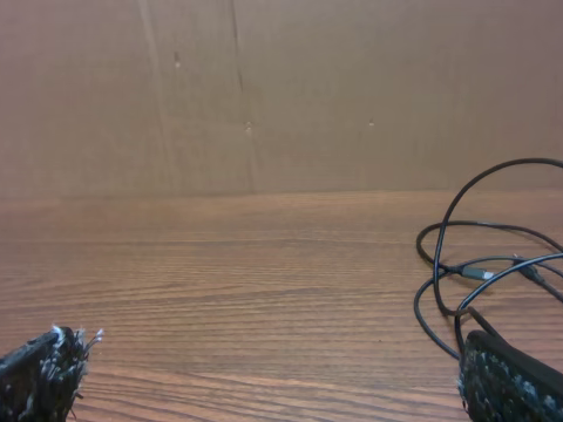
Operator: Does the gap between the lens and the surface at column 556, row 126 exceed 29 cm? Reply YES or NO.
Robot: YES
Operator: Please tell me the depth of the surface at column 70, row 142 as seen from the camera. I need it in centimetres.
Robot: 67.5 cm
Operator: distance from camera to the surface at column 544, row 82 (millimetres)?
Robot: 519 mm
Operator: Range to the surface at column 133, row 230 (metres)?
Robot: 0.574 m
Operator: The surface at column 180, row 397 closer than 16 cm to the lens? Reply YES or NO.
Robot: NO
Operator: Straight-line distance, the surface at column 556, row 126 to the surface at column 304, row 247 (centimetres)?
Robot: 40.4 cm
